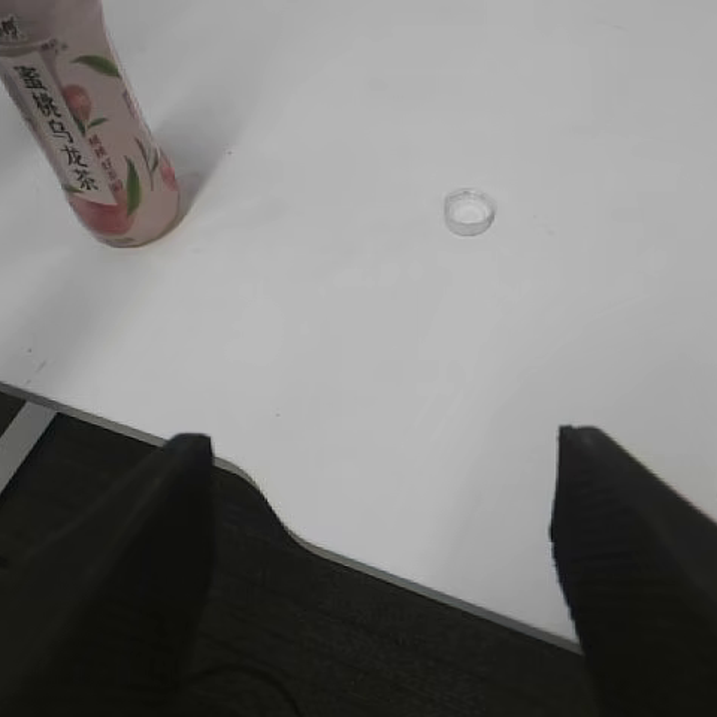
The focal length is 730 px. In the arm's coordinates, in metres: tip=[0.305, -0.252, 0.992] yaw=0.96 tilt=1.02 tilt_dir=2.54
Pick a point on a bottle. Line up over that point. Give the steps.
Bottle: at (50, 51)
Where the gripper would land: (390, 690)
Offset right in the picture ≈ -0.151 m
Offset up in the picture ≈ 0.256 m
Picture right, in the arm's axes = (cos(yaw), sin(yaw)) = (cos(0.96), sin(0.96)) = (0.574, 0.819)
Picture up, in the arm's axes = (-sin(yaw), cos(yaw)) = (-0.819, 0.574)
Move = offset right * picture right + offset up * picture up = -0.151 * (0.574, 0.819) + 0.256 * (-0.819, 0.574) = (-0.296, 0.023) m
New position = tip + move = (0.305, -0.252) + (-0.296, 0.023) = (0.009, -0.229) m
Distance to move = sqrt((-0.296)^2 + 0.023^2) = 0.297 m
Already lined up (within 0.02 m)? 0.297 >= 0.02, so no
